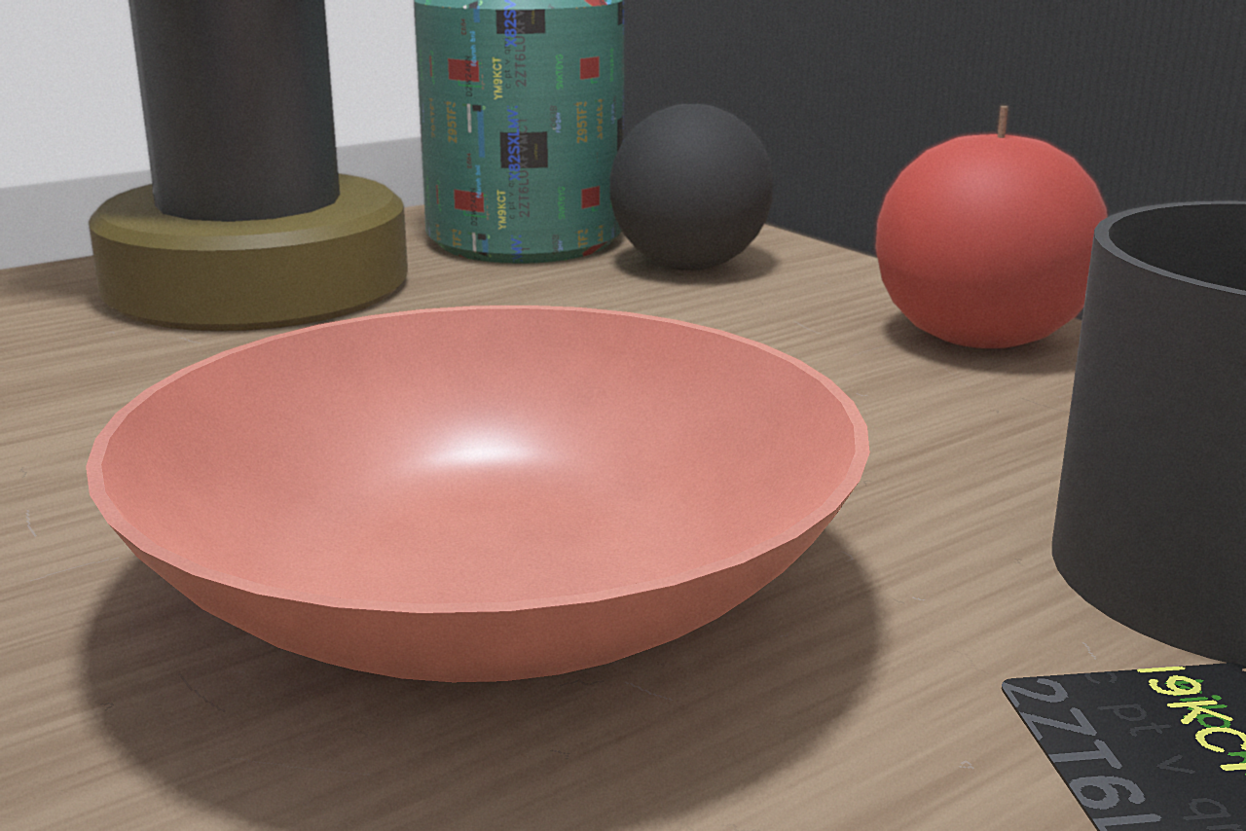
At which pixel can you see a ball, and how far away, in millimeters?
(691, 187), 521 millimeters

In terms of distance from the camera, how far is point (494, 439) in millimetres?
369

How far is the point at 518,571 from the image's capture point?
0.32m

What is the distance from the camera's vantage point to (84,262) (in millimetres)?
572

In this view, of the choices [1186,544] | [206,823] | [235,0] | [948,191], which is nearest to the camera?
[206,823]

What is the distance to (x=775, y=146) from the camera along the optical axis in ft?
13.15

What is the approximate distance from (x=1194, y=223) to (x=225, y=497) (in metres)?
0.24

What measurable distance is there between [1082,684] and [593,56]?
13.78 inches

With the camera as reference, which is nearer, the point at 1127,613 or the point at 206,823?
the point at 206,823

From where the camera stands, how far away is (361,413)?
363mm

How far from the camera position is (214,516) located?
0.31 m

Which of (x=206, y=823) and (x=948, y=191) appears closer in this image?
(x=206, y=823)

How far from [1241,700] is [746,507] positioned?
113mm

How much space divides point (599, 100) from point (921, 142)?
10.296ft

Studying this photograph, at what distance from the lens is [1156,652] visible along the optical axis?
292 mm

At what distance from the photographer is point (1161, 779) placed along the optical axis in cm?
25.0

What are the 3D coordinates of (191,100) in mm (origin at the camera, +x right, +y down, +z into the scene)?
(-152, -111, 479)

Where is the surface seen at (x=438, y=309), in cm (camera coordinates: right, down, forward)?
(-5.1, -2.9, 37.9)
